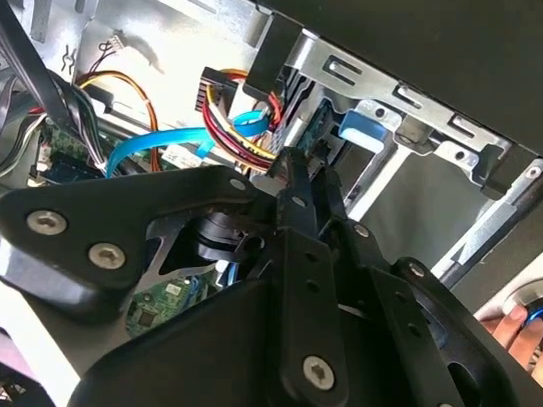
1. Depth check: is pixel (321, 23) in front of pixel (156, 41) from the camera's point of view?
Yes
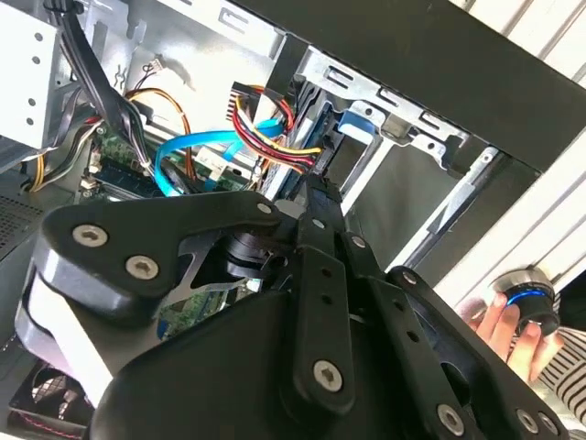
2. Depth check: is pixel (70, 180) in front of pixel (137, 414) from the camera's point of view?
No
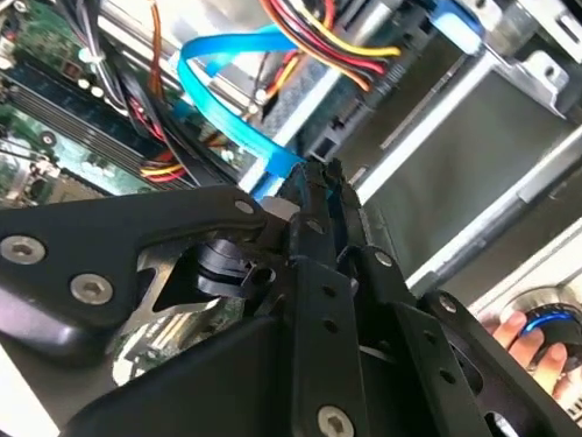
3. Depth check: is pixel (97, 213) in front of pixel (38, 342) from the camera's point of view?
No
